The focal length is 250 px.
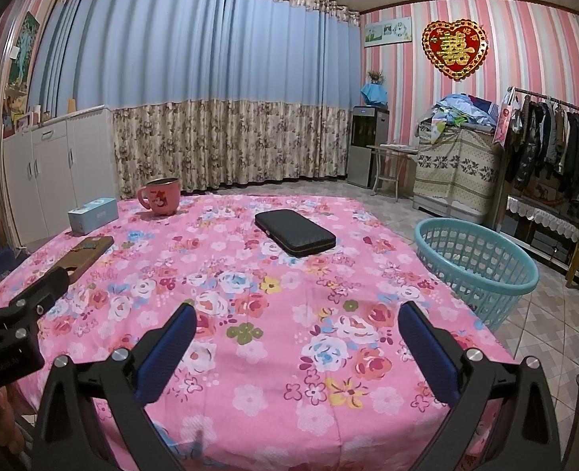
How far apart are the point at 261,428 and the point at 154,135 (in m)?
2.457

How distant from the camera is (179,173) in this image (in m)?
2.219

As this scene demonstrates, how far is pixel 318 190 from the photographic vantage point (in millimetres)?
2653

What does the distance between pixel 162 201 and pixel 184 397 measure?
0.419 m

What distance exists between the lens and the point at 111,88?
1486mm

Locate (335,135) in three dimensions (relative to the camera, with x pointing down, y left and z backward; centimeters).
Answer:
(-129.0, -58.3, -293.2)

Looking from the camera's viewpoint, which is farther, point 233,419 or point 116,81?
point 116,81

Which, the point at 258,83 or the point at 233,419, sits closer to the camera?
the point at 233,419

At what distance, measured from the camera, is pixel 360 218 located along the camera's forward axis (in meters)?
0.478

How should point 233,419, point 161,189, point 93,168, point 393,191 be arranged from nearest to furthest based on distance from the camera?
1. point 233,419
2. point 161,189
3. point 93,168
4. point 393,191

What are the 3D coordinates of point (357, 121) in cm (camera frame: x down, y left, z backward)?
(-145.5, -85.4, -280.1)

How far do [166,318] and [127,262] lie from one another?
14.9cm

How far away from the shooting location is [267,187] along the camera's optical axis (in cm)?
269.1

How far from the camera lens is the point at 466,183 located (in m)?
1.669

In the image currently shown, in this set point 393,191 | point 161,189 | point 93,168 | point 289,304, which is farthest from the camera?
point 393,191

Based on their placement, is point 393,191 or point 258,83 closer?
point 258,83

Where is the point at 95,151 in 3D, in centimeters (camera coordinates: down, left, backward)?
(-57.3, 135.5, -123.1)

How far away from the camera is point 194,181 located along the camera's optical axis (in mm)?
2337

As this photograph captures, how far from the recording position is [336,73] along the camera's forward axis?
260.0 centimetres

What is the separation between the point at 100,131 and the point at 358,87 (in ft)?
10.071

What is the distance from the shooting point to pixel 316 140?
113.05 inches

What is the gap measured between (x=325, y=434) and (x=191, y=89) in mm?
2557

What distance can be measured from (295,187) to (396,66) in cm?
205.4
